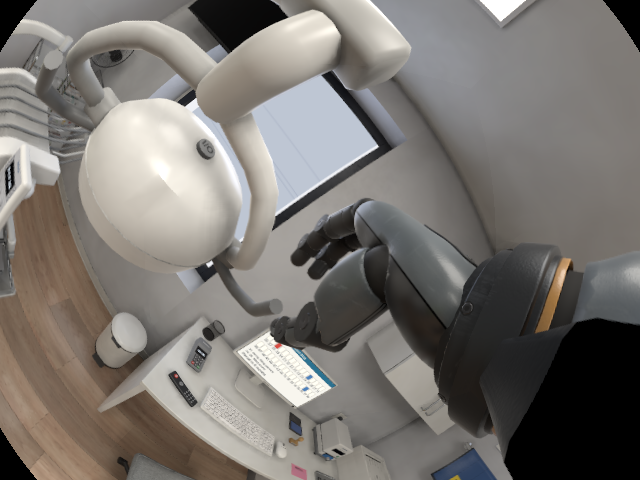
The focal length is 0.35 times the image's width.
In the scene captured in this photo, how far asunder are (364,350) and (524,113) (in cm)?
142.7

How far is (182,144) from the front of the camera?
6.25 inches

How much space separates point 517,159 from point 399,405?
5.644 ft

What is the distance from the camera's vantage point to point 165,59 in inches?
3.27

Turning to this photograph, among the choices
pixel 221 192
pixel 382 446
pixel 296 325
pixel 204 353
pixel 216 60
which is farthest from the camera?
pixel 382 446

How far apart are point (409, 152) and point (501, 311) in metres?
1.253

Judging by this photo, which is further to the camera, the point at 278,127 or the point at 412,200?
the point at 278,127

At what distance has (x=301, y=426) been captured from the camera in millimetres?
1080

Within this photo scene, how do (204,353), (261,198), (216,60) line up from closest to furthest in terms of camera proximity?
(261,198) < (204,353) < (216,60)

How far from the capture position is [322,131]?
1284 mm

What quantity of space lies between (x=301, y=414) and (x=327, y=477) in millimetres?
496

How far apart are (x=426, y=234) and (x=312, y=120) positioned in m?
1.411

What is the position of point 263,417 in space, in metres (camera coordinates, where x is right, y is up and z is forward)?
(-0.299, -0.939, 0.896)

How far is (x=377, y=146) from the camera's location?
1.317 meters

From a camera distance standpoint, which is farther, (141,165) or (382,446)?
(382,446)

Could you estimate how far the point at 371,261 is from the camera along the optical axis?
8.6cm

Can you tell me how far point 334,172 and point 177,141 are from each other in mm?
1224

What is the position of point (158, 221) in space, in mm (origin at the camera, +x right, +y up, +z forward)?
(-139, 16, 158)

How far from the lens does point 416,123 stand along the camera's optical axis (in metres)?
1.081

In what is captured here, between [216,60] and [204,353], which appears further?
[216,60]

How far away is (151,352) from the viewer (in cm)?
110.1

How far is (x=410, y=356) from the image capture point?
858mm

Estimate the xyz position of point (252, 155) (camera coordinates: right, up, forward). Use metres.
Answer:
(-0.045, 0.057, 0.138)
